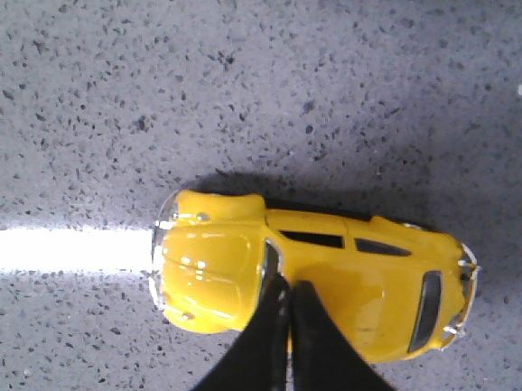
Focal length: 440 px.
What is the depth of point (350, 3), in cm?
15.7
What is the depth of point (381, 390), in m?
0.069
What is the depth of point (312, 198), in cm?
16.5
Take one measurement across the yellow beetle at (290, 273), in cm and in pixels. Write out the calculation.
True size: about 10.8 cm
Edge pixels: (153, 251), (471, 304)
Size in the image = sqrt((471 - 153)^2 + (304 - 251)^2) = 322 px
